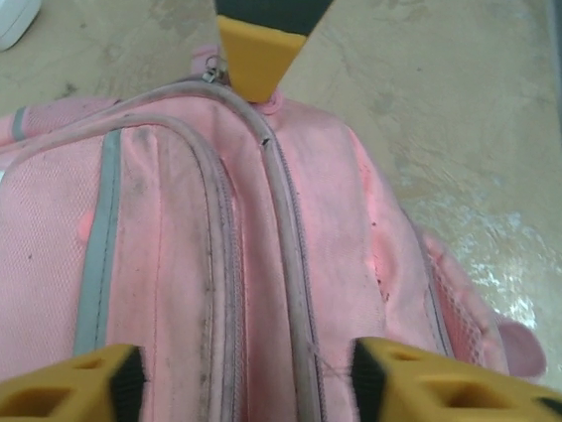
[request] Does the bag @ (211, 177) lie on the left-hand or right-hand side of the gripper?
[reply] Left
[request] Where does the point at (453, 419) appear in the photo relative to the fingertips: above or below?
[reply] Below
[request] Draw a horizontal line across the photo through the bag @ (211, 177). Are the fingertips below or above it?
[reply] Below
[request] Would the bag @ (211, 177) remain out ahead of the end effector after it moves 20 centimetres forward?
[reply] No
